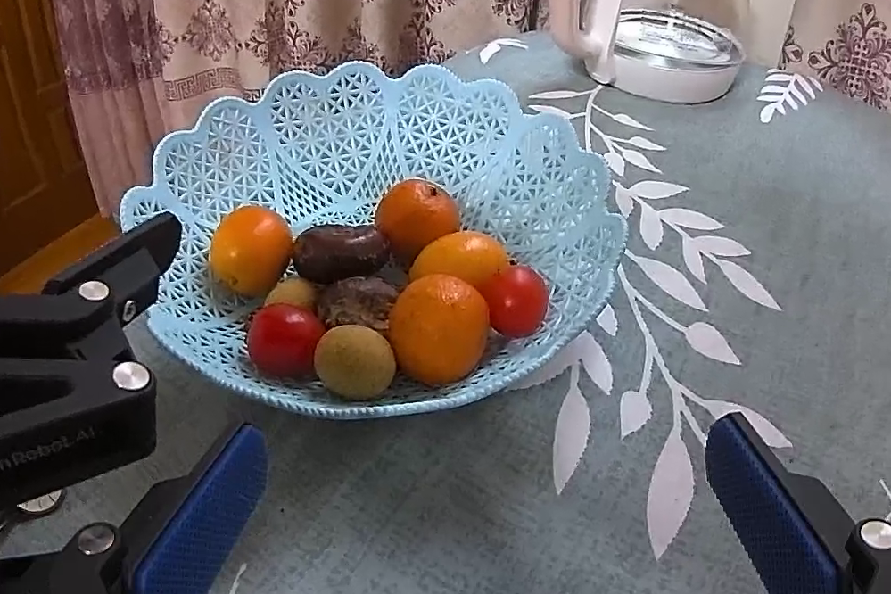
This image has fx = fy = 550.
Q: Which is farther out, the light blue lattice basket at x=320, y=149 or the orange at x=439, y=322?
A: The light blue lattice basket.
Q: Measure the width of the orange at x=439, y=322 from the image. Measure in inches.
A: 1.4 inches.
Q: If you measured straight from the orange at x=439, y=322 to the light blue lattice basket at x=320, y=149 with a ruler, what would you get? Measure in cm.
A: 15.6 centimetres.
